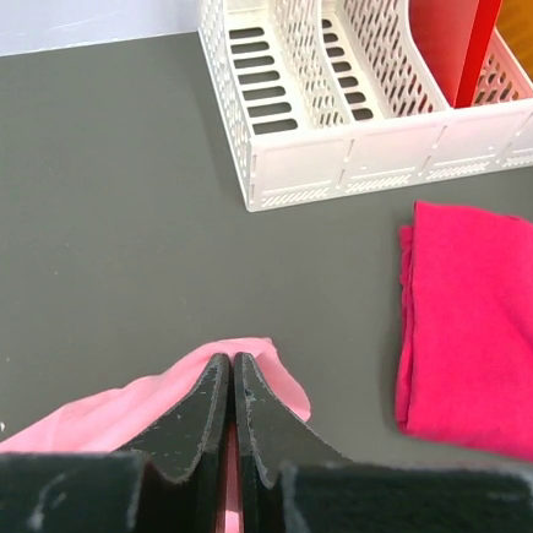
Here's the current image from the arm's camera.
**For a person standing where the camera is and facing the same way, which hand, left or right, is farther from the pink cloth at pixel (521,321)?
(A) left (B) right**
A

**Where would you grab the pink cloth at pixel (521,321), its right or left side, to pull it out toward the nearest side edge of the image?
(A) right (B) left**
A

